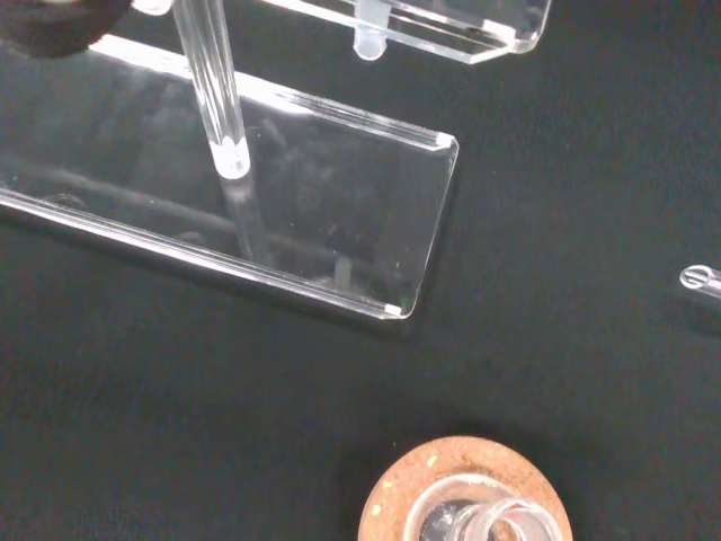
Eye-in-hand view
Query: Estimate the distance between the camera and pixel (683, 442). (in mm) Answer in a sentence.
Result: Measured from the camera, pixel (683, 442) is 297 millimeters away.
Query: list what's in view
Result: clear tubes or rods, clear plastic pieces, cork ring, clear glassware, black surface, dark rounded object
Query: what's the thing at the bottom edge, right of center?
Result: a cork ring with clear glassware in it
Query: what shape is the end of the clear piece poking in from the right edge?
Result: It's rounded, like the end of a tube or rod.
Query: As seen in the photo, which lies farther from the camera: pixel (361, 232) or the point located at (214, 97)? Answer in a sentence.
Result: Seen from the camera, of pixel (361, 232) and the point located at (214, 97) the further one is pixel (361, 232).
Query: Which of pixel (631, 306) and pixel (171, 515) is the camera farther from? Answer in a sentence.
Result: As for pixel (631, 306) and pixel (171, 515), the farther away is pixel (631, 306).
